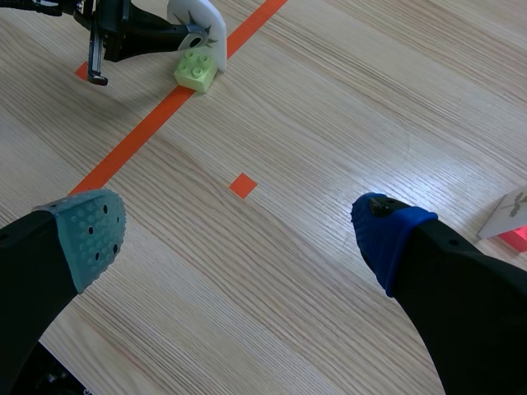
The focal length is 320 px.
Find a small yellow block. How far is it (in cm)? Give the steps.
Pixel: (194, 72)
Edges: (177, 64), (213, 76)
Size in pixels = √((213 - 177)² + (76 - 64)²) = 38 px
Physical size ≈ 3.7 cm
Depth = focal length × physical size / size in pixels = 320 × 3.7 / 38 = 31.2 cm
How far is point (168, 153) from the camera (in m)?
0.32
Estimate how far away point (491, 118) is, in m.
0.33
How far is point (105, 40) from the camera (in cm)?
25.4
